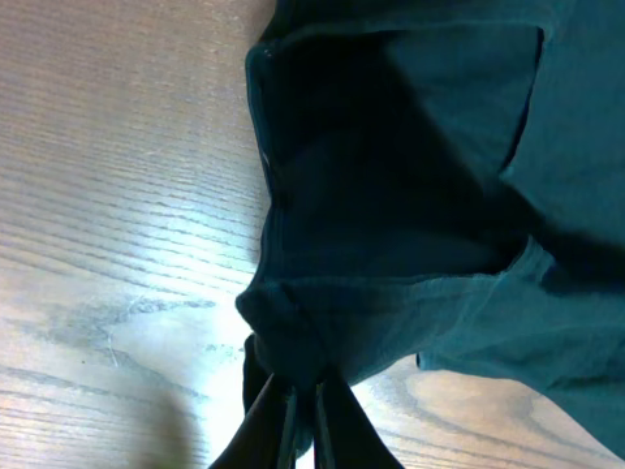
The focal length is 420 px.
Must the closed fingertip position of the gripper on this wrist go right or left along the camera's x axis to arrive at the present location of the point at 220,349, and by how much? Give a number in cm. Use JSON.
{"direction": "left", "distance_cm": 5.5}

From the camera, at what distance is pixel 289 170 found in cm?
23.4

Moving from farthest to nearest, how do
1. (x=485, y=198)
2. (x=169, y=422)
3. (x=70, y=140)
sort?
(x=169, y=422) > (x=485, y=198) > (x=70, y=140)

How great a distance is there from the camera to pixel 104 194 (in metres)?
0.234

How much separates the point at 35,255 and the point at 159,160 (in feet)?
0.306

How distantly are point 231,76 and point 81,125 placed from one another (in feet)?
0.280

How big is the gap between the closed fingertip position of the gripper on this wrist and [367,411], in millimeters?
218

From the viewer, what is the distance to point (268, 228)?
23.6 centimetres

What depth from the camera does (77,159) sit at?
228 mm

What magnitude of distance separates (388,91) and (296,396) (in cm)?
19.4

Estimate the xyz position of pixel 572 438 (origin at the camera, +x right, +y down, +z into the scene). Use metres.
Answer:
(0.191, 0.150, 0.314)

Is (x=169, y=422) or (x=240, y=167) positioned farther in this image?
(x=169, y=422)

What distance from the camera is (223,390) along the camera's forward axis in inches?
10.84

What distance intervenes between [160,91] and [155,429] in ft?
0.708

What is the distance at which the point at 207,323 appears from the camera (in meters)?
0.262

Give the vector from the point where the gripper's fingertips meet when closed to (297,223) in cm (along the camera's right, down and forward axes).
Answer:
(-0.4, -4.0, 13.3)

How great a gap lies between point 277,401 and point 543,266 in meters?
0.240

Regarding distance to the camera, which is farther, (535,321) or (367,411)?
(367,411)

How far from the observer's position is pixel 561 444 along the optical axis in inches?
12.39

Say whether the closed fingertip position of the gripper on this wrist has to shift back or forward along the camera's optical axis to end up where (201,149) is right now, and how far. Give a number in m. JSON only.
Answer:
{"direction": "forward", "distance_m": 0.138}

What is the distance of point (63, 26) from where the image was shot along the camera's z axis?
210 millimetres

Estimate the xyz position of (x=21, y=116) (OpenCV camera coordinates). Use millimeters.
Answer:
(-156, -63, 219)

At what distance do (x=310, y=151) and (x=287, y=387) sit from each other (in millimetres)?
171

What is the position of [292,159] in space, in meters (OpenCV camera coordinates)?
(-0.011, -0.041, 0.235)

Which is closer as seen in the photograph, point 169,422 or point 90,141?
point 90,141

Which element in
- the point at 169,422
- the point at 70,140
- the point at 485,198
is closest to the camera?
the point at 70,140

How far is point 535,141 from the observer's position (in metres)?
0.251
